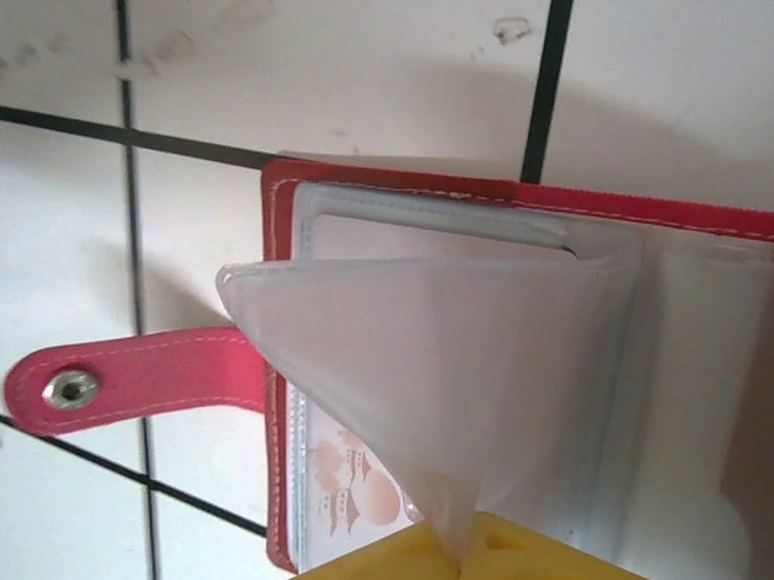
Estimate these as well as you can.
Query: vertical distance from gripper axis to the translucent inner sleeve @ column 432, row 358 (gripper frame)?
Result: 3.0 centimeters up
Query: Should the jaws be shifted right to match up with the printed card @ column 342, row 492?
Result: nope
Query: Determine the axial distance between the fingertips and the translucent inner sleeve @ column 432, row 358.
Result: roughly 0.8 centimeters
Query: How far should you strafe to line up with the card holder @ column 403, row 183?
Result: 1.1 centimeters to the left
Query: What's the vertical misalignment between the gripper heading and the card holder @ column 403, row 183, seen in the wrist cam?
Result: 4.8 centimeters up
